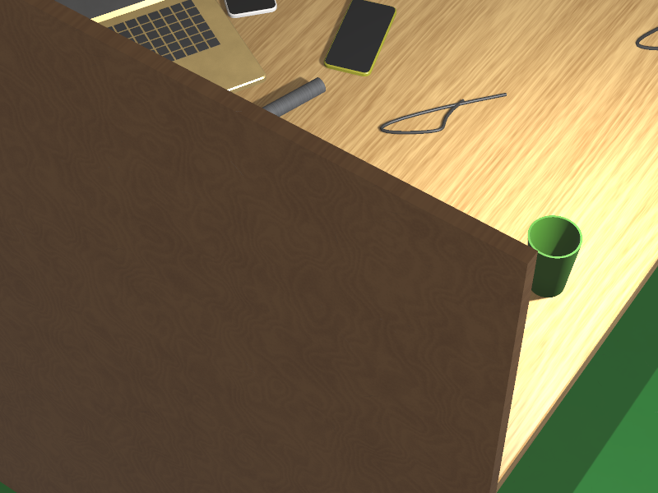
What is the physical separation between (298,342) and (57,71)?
433 millimetres

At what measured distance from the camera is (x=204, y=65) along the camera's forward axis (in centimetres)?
238.1

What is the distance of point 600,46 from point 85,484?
44.96 inches

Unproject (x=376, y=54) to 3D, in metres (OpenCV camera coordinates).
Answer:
(0.072, -0.292, 2.401)

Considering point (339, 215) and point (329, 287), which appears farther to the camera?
point (329, 287)

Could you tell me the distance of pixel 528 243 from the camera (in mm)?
2067

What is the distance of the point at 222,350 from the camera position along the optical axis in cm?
205.7

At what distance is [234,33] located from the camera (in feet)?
7.952

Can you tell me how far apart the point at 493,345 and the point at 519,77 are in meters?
0.809

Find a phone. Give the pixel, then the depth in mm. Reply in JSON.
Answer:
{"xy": [360, 37], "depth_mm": 2424}

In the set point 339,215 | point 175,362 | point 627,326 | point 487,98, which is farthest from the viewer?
point 627,326

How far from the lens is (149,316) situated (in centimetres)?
211.9

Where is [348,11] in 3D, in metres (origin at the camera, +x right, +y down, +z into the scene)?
(0.030, -0.367, 2.460)

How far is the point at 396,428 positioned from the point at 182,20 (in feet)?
2.729

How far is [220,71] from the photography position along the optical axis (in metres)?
2.374

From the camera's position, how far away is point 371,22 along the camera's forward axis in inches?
96.23

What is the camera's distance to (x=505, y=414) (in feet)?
5.784

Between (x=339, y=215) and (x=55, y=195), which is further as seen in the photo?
(x=55, y=195)
